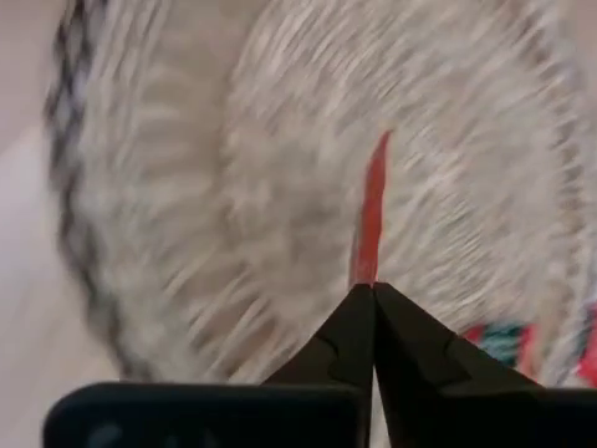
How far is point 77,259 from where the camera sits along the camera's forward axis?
13.8cm

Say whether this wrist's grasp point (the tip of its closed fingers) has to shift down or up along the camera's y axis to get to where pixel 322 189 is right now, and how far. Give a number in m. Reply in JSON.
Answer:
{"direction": "up", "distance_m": 0.036}

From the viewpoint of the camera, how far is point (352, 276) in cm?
19.0

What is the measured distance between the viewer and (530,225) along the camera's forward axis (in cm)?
26.7

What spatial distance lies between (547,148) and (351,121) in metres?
0.180

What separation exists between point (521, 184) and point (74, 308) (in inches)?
10.47

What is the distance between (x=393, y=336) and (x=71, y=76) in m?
0.137

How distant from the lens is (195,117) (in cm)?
16.0

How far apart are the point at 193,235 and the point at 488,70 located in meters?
0.219

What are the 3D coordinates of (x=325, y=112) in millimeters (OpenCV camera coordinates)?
(13, -52, 190)

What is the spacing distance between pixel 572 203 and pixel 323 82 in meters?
0.234

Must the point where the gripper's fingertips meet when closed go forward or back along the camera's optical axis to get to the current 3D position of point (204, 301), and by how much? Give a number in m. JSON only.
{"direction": "forward", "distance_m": 0.047}

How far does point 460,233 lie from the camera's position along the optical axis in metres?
0.230

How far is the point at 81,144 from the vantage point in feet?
0.462

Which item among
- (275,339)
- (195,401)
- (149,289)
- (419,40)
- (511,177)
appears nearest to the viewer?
(195,401)

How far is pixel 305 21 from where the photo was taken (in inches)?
7.43

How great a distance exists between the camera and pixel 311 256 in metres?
0.180

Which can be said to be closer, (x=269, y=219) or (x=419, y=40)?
(x=269, y=219)

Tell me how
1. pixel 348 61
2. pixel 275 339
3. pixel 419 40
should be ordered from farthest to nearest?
pixel 419 40 → pixel 348 61 → pixel 275 339

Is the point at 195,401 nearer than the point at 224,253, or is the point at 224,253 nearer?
the point at 195,401

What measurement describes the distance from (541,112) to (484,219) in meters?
0.109

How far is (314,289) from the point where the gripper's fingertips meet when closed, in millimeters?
72

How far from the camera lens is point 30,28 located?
0.139 meters

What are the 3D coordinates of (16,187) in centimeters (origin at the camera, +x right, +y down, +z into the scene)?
(-9.0, -1.2, 13.4)

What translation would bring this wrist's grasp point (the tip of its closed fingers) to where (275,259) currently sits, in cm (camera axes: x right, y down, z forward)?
(-2.6, -0.5, 6.3)

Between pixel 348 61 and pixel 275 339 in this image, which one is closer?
pixel 275 339

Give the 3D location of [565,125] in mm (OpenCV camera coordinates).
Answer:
(208, -77, 300)
